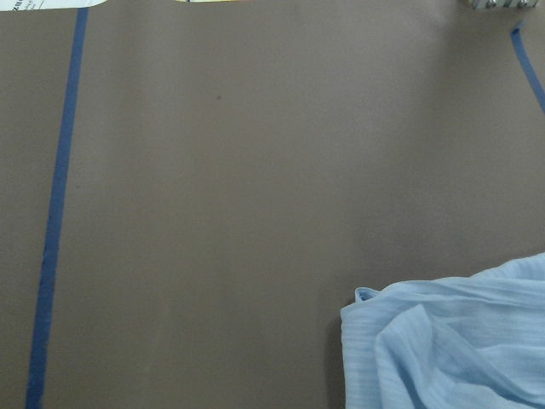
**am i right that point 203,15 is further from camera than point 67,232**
yes

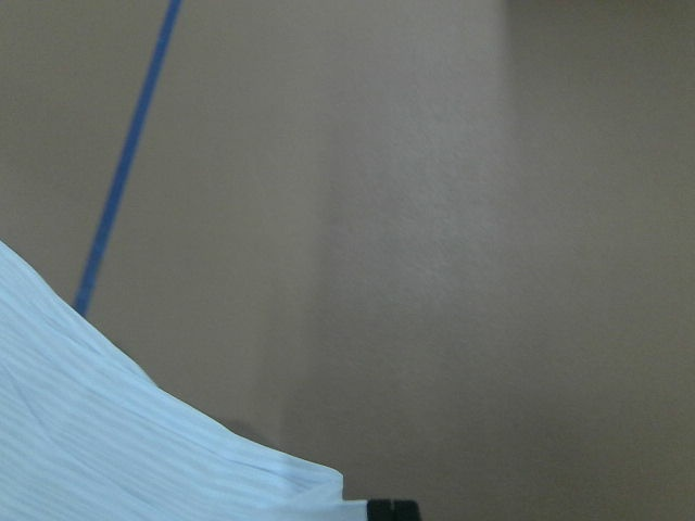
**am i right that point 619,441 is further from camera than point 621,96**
no

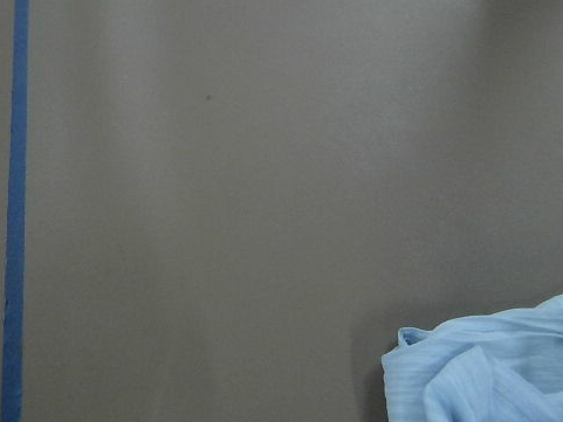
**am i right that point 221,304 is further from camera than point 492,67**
no

